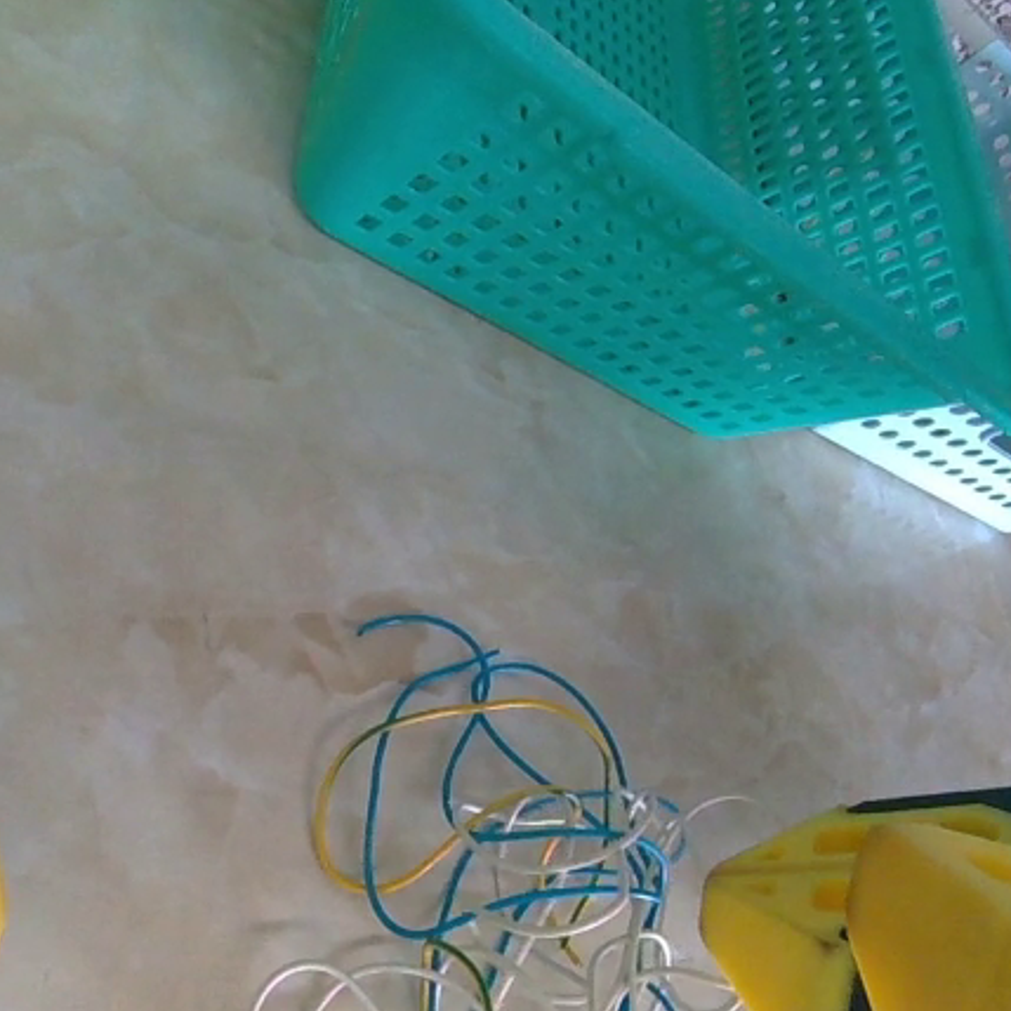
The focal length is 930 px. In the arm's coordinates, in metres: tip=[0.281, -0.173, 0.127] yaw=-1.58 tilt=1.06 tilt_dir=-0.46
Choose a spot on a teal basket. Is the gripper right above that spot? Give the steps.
Teal basket: at (698, 173)
Where the gripper would land: (58, 913)
Gap right in the image ≈ 0.078 m
Gap up in the image ≈ 0.149 m
Image right, in the arm's axes = (cos(yaw), sin(yaw)) = (cos(-1.58), sin(-1.58)) = (-0.009, -1.000)
Image up, in the arm's axes = (-sin(yaw), cos(yaw)) = (1.000, -0.009)
Move = gap right · image right + gap up · image up = 0.078 · (-0.009, -1.000) + 0.149 · (1.000, -0.009) = (0.148, -0.079) m
New position = tip + move = (0.281, -0.173) + (0.148, -0.079) = (0.429, -0.252) m
Length of the move = √(0.148² + (-0.079)²) = 0.168 m
Lined up (within 0.02 m)? 0.168 ≥ 0.02, so no
